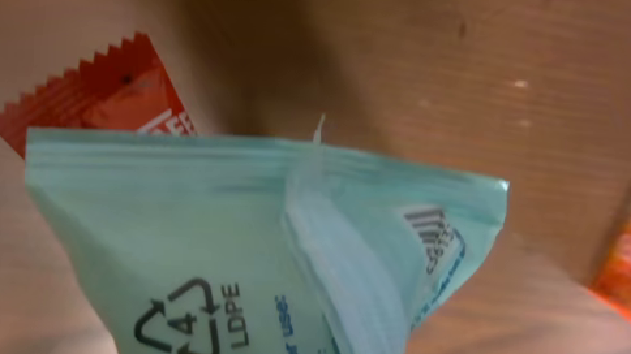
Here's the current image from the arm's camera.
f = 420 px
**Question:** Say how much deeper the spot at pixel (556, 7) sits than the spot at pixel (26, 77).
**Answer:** 4.2cm

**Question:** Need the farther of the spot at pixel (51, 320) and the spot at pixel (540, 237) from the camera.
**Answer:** The spot at pixel (540, 237)

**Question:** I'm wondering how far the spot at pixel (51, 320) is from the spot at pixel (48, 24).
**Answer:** 12.2cm

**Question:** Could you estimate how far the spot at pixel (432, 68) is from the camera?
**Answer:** 17.8cm

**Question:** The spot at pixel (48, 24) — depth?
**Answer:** 13.7cm

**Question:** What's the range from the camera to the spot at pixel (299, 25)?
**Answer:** 15.9cm

